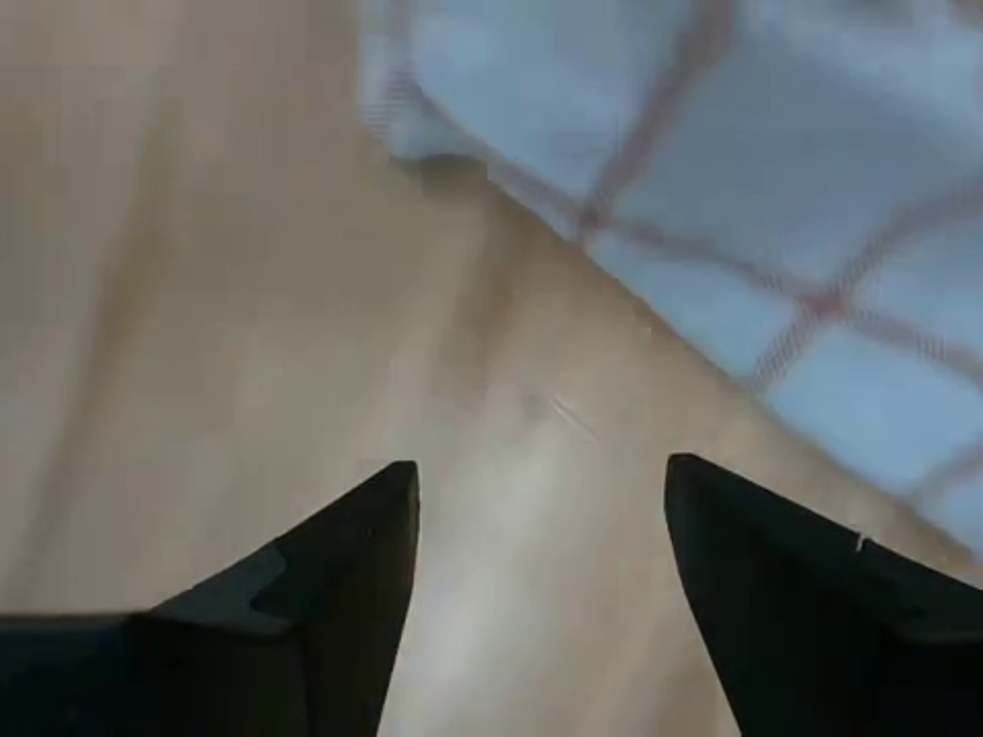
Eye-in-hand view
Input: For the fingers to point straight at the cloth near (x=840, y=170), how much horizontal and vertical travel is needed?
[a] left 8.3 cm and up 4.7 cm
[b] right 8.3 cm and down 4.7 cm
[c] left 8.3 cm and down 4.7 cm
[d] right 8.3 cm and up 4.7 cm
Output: [d] right 8.3 cm and up 4.7 cm
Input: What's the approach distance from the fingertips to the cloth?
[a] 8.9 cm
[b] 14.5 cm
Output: [a] 8.9 cm
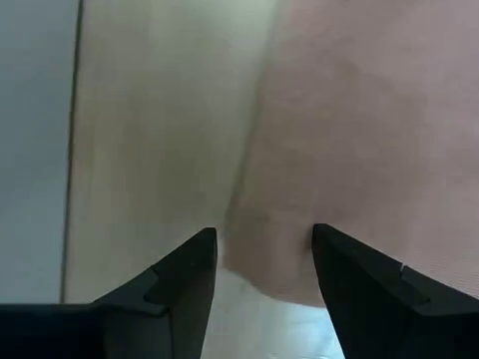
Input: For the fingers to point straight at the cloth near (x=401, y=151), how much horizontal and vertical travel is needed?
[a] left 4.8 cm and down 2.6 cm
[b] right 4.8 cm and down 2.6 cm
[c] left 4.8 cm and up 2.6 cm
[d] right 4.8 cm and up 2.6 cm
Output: [d] right 4.8 cm and up 2.6 cm
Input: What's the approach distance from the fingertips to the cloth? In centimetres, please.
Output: 1.8 cm.
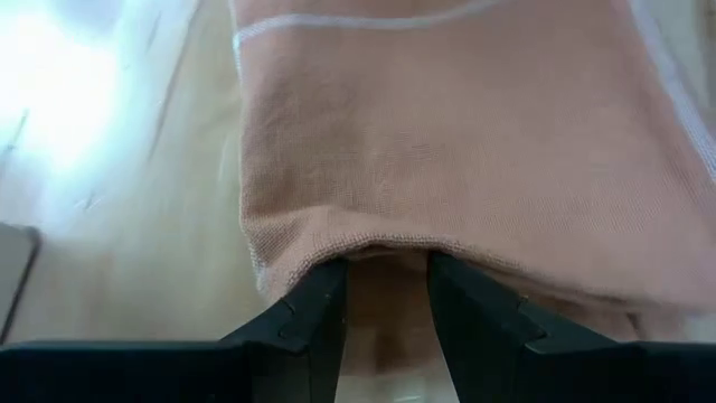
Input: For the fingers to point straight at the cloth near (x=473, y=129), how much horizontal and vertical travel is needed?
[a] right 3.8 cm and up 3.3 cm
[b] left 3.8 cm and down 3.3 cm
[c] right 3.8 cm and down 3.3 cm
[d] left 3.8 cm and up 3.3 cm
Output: [a] right 3.8 cm and up 3.3 cm
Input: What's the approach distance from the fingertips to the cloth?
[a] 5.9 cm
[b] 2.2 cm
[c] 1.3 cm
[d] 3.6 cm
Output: [a] 5.9 cm
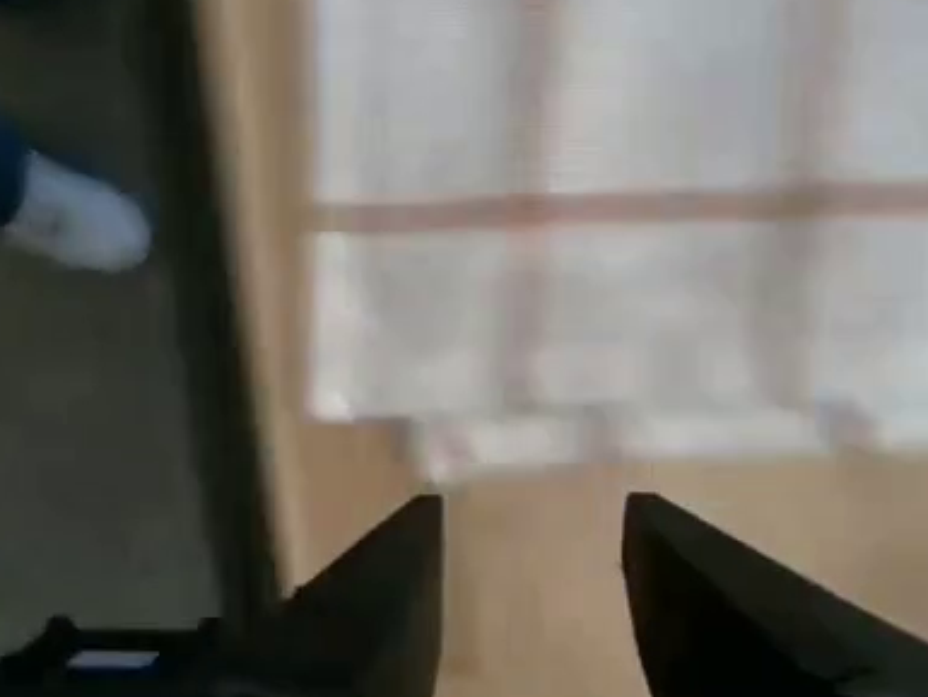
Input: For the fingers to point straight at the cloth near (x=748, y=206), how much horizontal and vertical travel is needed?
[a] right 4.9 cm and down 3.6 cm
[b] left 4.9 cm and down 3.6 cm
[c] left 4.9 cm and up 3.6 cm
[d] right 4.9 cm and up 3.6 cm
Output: [d] right 4.9 cm and up 3.6 cm
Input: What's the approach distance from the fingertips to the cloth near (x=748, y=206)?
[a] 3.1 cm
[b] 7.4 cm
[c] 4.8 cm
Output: [b] 7.4 cm
